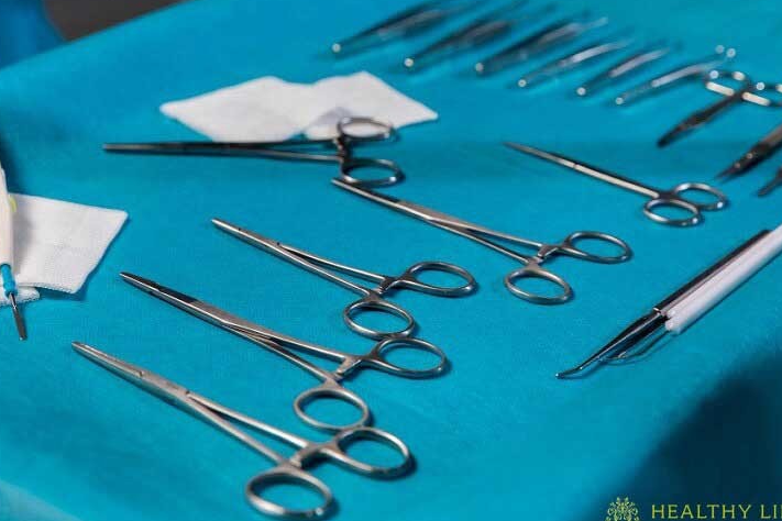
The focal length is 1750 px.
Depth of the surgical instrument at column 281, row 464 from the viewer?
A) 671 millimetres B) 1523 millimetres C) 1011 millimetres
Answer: A)
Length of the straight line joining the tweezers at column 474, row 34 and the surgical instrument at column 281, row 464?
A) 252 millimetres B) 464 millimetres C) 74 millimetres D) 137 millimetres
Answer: B)
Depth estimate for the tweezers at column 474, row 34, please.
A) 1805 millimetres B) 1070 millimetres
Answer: B)
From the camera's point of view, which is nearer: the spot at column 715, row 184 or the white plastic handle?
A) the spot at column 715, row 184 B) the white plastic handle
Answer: B)
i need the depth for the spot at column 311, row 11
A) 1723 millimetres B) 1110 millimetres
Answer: B)
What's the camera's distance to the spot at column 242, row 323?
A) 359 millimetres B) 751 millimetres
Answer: B)
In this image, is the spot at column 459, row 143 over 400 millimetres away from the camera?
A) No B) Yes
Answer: B)
